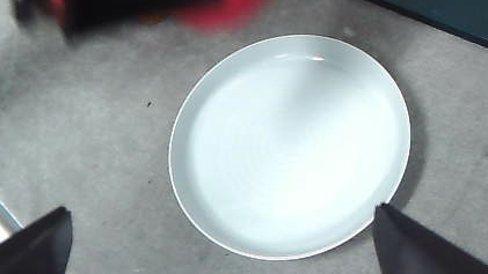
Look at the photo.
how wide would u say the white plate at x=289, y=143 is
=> roughly 182 millimetres
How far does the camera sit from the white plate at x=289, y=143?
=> roughly 404 millimetres
